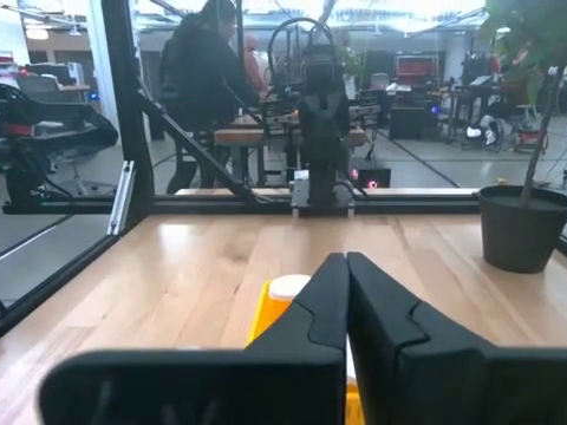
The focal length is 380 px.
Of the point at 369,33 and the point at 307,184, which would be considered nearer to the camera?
the point at 307,184

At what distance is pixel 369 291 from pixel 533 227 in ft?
1.629

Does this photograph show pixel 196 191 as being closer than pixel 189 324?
No

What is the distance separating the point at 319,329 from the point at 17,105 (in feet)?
2.859

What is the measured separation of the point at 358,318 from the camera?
3.34 inches

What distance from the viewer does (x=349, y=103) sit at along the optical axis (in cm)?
56.6

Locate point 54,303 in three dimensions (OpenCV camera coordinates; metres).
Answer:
(-0.269, 0.108, 0.471)

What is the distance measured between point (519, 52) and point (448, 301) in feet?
1.018

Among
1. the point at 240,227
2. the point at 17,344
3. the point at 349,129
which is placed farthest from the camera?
the point at 240,227

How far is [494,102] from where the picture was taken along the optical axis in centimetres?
472.8

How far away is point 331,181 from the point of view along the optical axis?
29.01 inches

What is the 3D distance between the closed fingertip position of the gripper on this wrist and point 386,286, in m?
0.028

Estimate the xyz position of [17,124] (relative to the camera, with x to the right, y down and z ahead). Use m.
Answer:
(-0.496, -0.164, 0.750)

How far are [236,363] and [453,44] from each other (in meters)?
5.434

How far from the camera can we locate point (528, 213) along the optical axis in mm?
468

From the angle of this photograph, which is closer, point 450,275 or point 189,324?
point 189,324

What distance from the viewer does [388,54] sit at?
4635 millimetres

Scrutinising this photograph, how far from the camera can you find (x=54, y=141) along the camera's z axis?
80.5 cm

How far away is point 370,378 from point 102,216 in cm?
79.6

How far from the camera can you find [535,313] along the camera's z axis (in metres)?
0.416

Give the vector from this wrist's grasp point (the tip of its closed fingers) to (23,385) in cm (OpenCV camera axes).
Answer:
(-24.2, 13.0, 23.6)

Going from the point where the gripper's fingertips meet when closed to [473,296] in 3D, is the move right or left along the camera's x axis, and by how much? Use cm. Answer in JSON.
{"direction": "right", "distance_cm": 21.4}

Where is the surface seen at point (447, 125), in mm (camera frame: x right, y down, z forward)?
(2147, -1138, 4885)

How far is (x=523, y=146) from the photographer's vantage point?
189.94 inches

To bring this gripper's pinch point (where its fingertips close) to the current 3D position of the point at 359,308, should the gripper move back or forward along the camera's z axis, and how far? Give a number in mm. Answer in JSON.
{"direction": "back", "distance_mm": 25}

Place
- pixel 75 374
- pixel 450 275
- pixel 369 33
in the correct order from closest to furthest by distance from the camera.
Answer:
1. pixel 75 374
2. pixel 450 275
3. pixel 369 33

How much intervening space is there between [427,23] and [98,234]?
492.8cm
